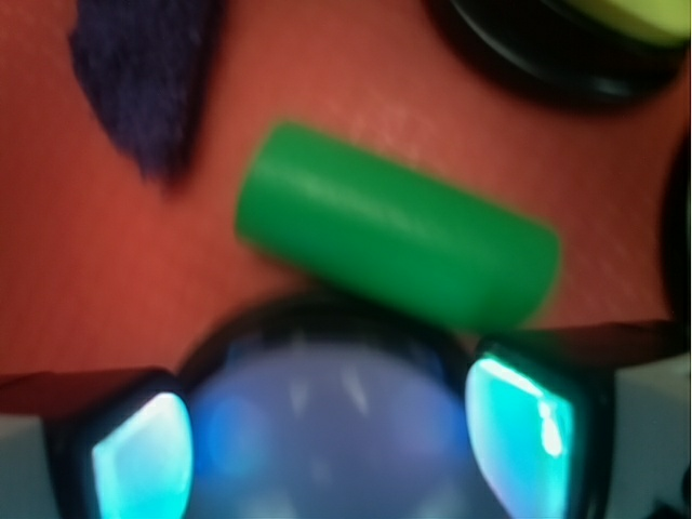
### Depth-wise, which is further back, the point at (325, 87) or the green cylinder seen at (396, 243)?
The point at (325, 87).

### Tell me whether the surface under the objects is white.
No, it's red

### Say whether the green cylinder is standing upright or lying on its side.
Lying on its side

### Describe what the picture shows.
A close-up from a gripper camera shows a green cylinder on a red surface, with a dark purple fuzzy piece, a black round object with a yellow-green top, and a rounded bluish-purple object with a dark rim between the gripper's glowing cyan fingertips.

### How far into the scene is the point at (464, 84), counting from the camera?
0.095m.

